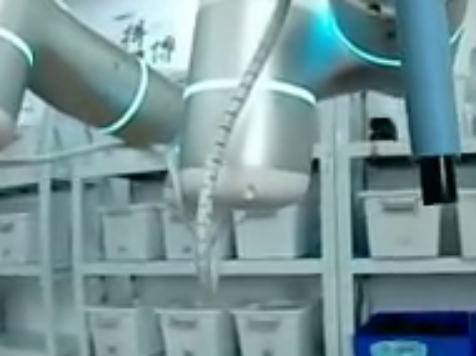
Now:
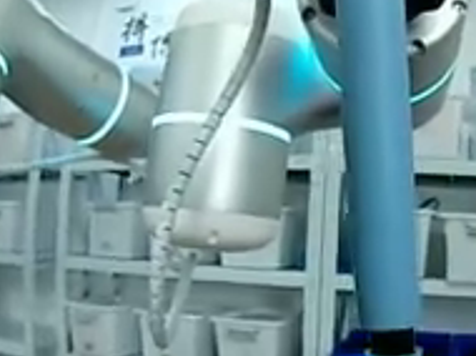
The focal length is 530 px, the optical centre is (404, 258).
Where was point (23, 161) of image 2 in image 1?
[33, 173]
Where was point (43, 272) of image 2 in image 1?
[61, 281]
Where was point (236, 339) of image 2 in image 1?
[258, 330]
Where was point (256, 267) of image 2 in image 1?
[274, 257]
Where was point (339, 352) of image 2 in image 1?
[361, 334]
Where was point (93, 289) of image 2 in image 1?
[112, 294]
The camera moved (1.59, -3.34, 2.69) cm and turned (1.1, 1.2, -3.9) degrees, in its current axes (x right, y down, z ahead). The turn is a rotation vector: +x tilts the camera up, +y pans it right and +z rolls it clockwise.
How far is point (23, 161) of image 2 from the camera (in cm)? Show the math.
Same point in image 1: (33, 173)
Lens distortion: too large to triangulate
Depth ≈ 197.5 cm
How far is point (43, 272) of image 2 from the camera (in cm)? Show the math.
Same point in image 1: (61, 281)
Lens distortion: too large to triangulate
Depth ≈ 237.4 cm
